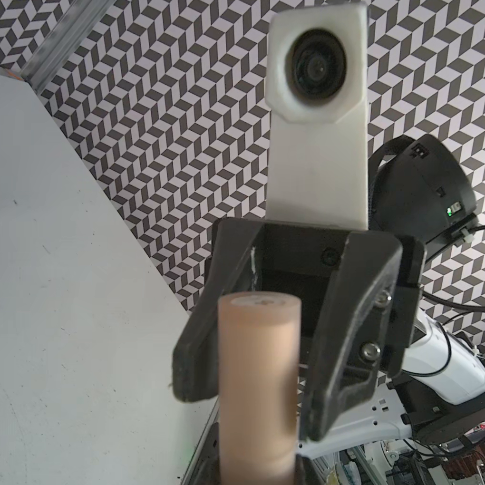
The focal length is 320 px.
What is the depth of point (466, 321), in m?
0.67
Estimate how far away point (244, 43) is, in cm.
59.3
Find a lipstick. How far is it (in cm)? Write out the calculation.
Position in the image: (257, 397)
Edges: (218, 420), (296, 420)
Size in the image = 296 - 218 = 78 px
Actual size ≈ 2.0 cm
Distance from the camera = focal length · actual size / size in the image = 320 · 2.0 / 78 = 8.2 cm
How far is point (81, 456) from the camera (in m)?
0.40
